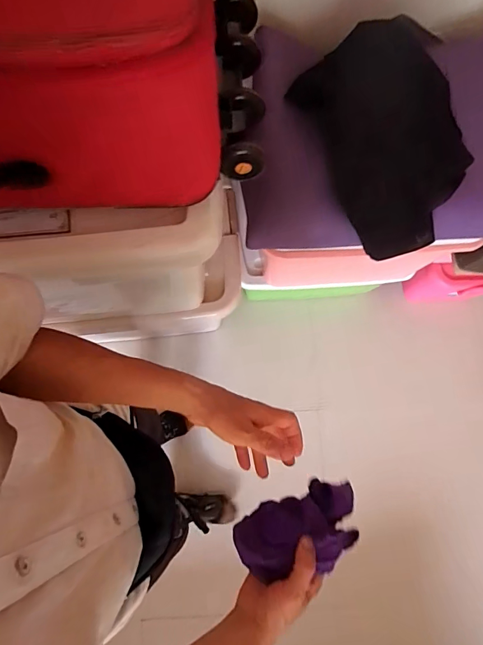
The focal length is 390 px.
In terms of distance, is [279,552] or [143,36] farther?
[279,552]

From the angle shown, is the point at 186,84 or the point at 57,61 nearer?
the point at 57,61

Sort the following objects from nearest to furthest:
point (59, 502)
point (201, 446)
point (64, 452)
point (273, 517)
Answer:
point (59, 502) → point (64, 452) → point (273, 517) → point (201, 446)

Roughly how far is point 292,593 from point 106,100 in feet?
1.693

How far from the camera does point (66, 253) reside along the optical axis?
0.506m

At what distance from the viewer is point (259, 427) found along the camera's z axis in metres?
0.431

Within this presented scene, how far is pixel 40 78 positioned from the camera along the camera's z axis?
0.307 metres

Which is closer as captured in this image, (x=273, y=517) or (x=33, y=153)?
(x=33, y=153)

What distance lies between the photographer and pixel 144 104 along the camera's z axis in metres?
0.347

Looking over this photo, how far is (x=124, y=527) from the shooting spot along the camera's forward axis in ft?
1.407

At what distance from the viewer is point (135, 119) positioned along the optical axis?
0.362m

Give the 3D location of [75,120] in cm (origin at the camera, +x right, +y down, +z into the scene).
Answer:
(-14.9, -18.1, 35.3)

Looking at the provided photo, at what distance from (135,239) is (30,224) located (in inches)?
5.86

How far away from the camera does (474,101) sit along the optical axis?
704 mm

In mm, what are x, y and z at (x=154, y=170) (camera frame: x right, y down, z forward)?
(-95, -165, 429)

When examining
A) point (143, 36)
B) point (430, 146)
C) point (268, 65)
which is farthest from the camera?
point (268, 65)

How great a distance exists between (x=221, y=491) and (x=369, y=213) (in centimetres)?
96.6

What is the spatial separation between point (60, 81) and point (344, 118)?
494 mm

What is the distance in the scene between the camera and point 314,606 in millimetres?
2001

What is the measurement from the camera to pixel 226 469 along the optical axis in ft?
4.082

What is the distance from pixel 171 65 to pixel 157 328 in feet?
2.289

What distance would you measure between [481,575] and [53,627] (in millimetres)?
2095

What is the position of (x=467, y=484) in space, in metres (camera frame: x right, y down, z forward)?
(1.168, 0.835, 2.035)
